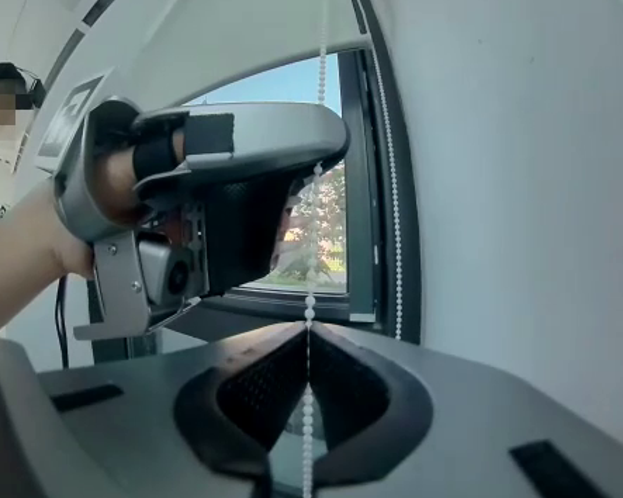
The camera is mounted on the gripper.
Operator: Measure how much further back the spot at [334, 162] is relative to the spot at [213, 137]. A rough figure will do.
Robot: 1 in
Operator: Please tell me the depth of the spot at [281, 117] as seen from the camera. A rough figure will do.
Robot: 3 in
Operator: Report the point-to-point distance between the spot at [334, 162] and the spot at [132, 165]. A rough figure will do.
Robot: 4 in
Operator: Find the depth of the spot at [336, 141]. A rough figure will do.
Robot: 4 in
